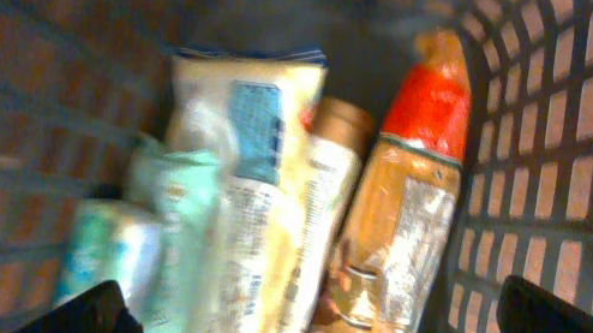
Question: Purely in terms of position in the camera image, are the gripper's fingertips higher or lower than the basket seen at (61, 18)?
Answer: lower

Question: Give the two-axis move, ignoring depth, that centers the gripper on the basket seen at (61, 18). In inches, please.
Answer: left by 5, up by 2

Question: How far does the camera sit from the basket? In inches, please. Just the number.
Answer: 8

